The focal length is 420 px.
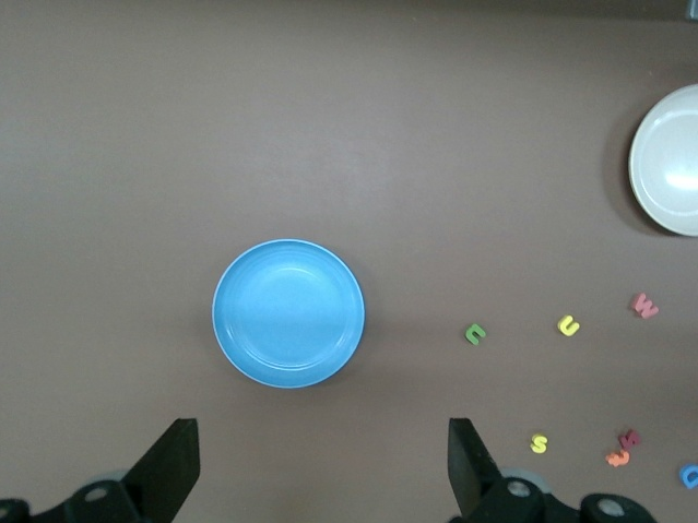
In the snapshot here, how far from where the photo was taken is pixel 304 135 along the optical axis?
55.9 cm

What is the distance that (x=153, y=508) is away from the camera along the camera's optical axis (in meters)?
0.116

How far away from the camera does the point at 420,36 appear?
0.555 meters

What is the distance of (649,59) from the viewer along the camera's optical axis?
567 mm

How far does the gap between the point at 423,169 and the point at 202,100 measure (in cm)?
30.3

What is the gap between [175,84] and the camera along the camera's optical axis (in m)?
0.549

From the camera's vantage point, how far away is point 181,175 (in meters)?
0.558

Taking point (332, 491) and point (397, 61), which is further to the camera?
point (332, 491)

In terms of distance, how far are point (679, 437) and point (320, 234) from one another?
601mm

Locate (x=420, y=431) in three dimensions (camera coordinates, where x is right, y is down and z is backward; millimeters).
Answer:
(101, 241, -594)

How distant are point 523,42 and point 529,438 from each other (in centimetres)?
54.9

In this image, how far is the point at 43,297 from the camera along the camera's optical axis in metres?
0.563

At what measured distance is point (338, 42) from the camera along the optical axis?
0.552m

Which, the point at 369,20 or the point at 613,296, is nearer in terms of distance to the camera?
the point at 369,20

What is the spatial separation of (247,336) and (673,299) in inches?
23.65

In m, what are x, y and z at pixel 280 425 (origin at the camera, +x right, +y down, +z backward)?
(-0.096, 0.229, -0.587)

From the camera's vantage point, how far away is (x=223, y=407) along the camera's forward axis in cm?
58.2

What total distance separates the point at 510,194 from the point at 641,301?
24.2 centimetres

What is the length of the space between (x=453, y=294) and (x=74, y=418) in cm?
54.9

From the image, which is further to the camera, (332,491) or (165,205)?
(332,491)

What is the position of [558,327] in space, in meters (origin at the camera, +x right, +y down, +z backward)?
(0.295, 0.092, -0.589)
